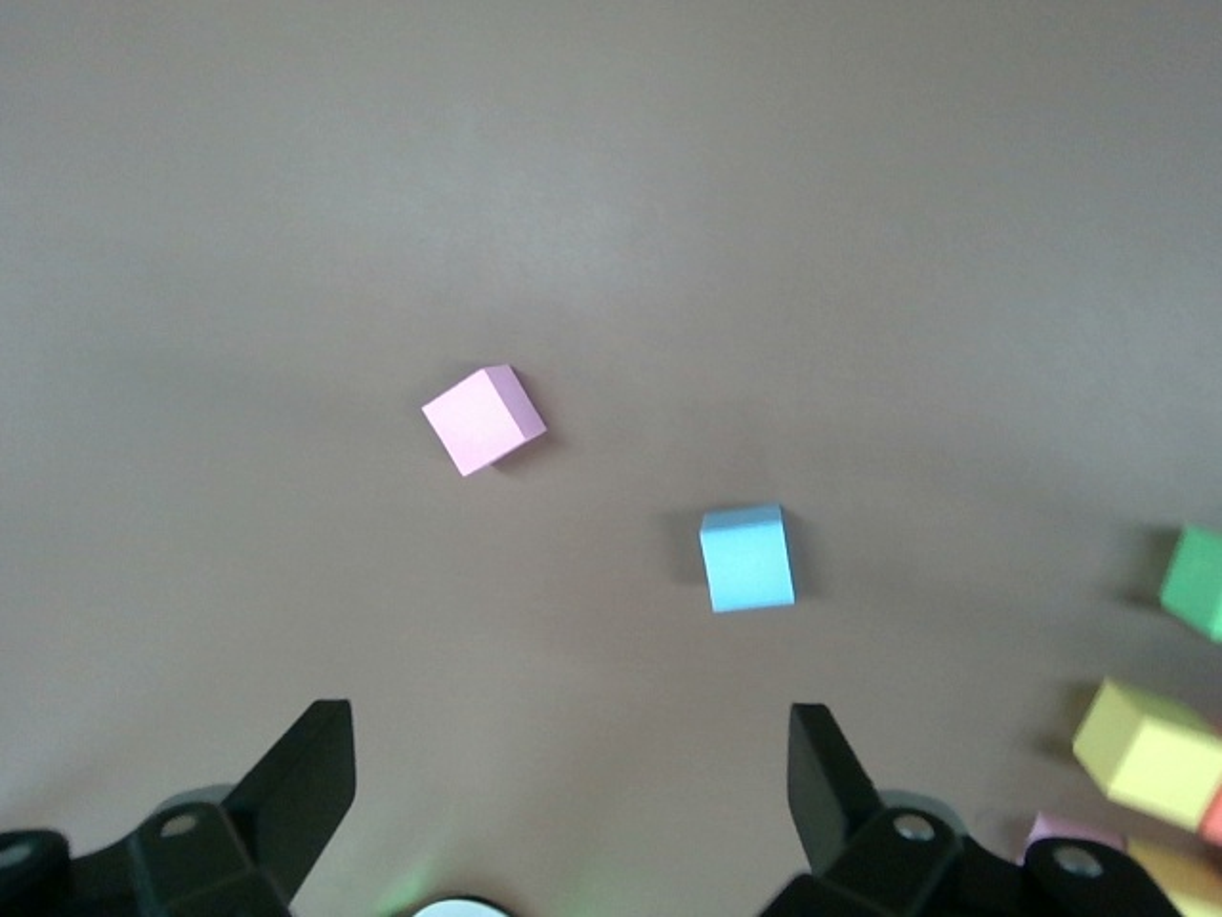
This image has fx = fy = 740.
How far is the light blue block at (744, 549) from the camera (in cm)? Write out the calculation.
Physical span ≈ 7.6 cm
Opposite edges: (739, 508), (753, 608)
Span in pixels = √((753 − 739)² + (608 − 508)²) = 101 px
Depth = focal length × physical span / span in pixels = 740 × 7.6 / 101 = 55.7 cm
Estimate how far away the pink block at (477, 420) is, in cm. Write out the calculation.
Physical span ≈ 7.3 cm
Opposite edges: (443, 441), (523, 394)
Span in pixels = √((523 − 443)² + (441 − 394)²) = 93 px
Depth = focal length × physical span / span in pixels = 740 × 7.3 / 93 = 58.1 cm
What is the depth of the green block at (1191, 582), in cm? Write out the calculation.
Physical span ≈ 6.9 cm
Opposite edges: (1191, 528), (1191, 625)
Span in pixels = 625 − 528 = 97 px
Depth = focal length × physical span / span in pixels = 740 × 6.9 / 97 = 52.6 cm
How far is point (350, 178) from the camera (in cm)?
60.1
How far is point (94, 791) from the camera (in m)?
0.771
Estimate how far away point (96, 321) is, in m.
0.668
